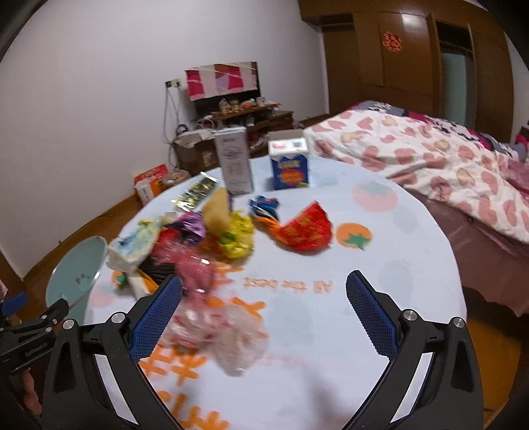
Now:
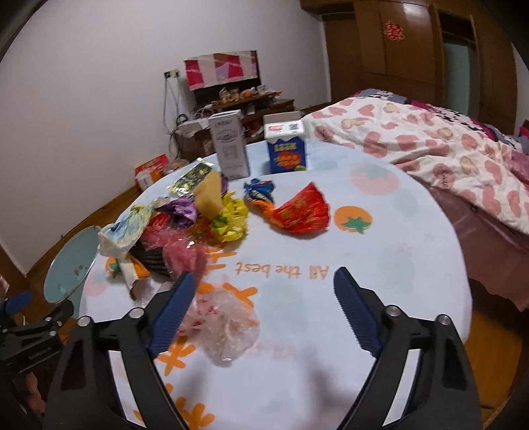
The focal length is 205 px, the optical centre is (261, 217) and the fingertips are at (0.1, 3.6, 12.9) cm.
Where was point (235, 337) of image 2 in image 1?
[247, 348]
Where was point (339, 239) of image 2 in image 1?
[341, 255]
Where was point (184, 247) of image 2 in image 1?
[196, 264]
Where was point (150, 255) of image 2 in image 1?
[159, 269]
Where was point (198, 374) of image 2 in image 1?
[211, 384]
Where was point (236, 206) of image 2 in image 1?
[244, 223]
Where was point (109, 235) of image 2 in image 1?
[118, 249]
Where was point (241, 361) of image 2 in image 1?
[253, 370]
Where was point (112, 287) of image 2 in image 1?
[119, 299]
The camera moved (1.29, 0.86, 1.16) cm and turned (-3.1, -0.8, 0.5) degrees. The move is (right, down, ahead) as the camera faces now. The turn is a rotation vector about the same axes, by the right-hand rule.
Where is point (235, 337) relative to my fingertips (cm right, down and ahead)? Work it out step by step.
Match in image 1: (247, 348)
Lens distortion: too large to triangulate
Depth: about 15.6 cm
Right of the camera: about -2.2 cm
Down from the camera: about 10.5 cm
From the fingertips = (right, down, depth) - fingertips = (-2.2, 10.5, 15.6) - (0.1, 3.6, 12.9) = (-2.3, 6.9, 2.7) cm
Between the fingers? no
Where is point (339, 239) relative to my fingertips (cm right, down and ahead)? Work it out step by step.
Match in image 1: (341, 255)
Lens distortion: small
With the camera's turn undone = (341, 255) rotated by (3.1, 0.8, -0.5) degrees = (344, 243)
Disparity in x = 344 - 339 = 5 px, too small to triangulate
Depth: about 24.2 cm
Right of the camera: about 9.7 cm
Down from the camera: about 2.8 cm
From the fingertips = (right, down, depth) - fingertips = (9.7, 2.8, 24.2) - (0.1, 3.6, 12.9) = (9.6, -0.8, 11.3) cm
Between the fingers? no
